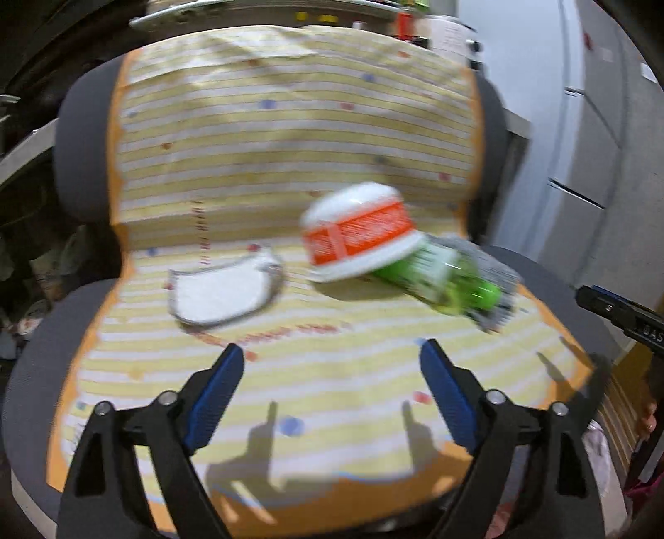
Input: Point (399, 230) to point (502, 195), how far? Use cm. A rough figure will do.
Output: 61 cm.
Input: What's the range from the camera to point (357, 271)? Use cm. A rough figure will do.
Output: 24 cm.
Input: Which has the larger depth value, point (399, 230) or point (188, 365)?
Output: Point (399, 230).
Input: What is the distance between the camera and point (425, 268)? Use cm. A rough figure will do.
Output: 25 cm.
